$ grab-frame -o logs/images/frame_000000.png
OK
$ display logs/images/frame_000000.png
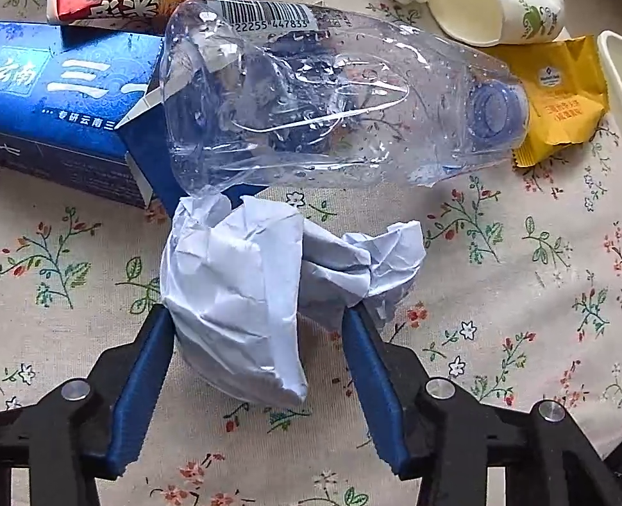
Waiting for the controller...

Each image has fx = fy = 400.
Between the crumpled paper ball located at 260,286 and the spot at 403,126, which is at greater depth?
The spot at 403,126.

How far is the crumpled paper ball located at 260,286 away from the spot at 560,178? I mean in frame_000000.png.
20.6 cm.

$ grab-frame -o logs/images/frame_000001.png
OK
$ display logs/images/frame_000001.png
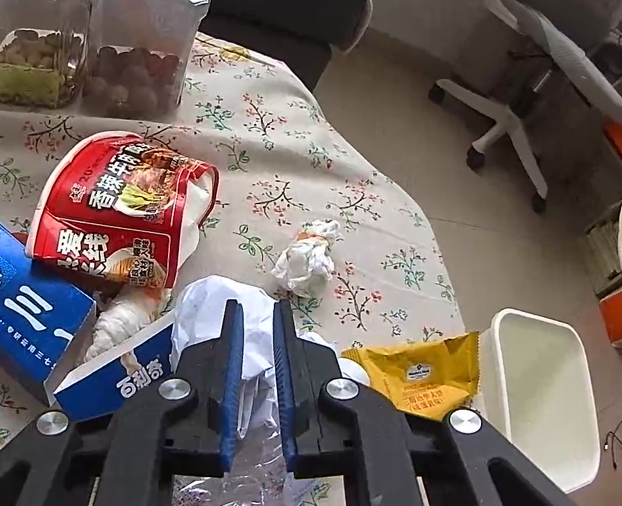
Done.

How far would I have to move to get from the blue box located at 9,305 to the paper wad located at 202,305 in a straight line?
10.5 cm.

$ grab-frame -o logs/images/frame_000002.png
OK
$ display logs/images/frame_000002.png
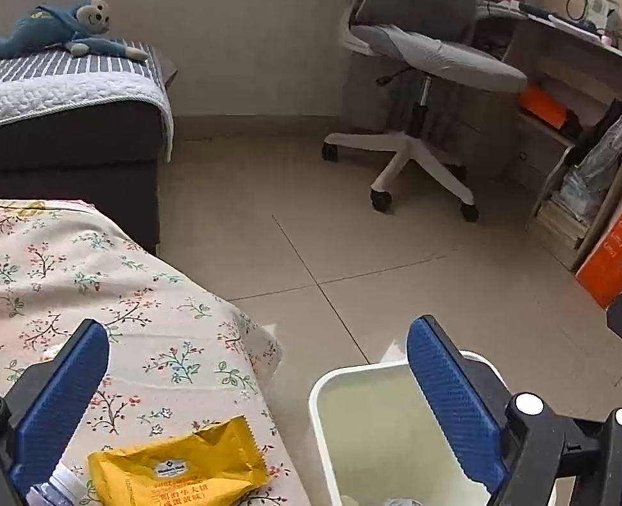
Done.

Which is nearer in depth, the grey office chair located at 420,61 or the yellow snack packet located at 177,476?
The yellow snack packet.

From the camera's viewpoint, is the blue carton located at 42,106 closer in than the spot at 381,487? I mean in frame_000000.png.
Yep.

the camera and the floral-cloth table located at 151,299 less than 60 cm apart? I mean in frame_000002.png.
Yep.

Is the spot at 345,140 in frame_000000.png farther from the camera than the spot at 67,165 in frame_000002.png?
Nope.

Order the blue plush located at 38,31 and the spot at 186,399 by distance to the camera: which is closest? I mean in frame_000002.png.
The spot at 186,399.

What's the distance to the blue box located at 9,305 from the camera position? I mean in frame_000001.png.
15.9 cm.

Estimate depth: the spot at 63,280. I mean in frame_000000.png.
14.5 cm.

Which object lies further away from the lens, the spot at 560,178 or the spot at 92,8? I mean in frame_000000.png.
The spot at 560,178.

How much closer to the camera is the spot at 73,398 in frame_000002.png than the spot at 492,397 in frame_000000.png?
9.0 cm.

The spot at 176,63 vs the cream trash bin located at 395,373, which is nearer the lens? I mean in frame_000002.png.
The cream trash bin located at 395,373.

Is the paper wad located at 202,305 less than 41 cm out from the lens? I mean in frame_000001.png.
Yep.

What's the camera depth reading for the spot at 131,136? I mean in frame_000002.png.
58.0 cm.

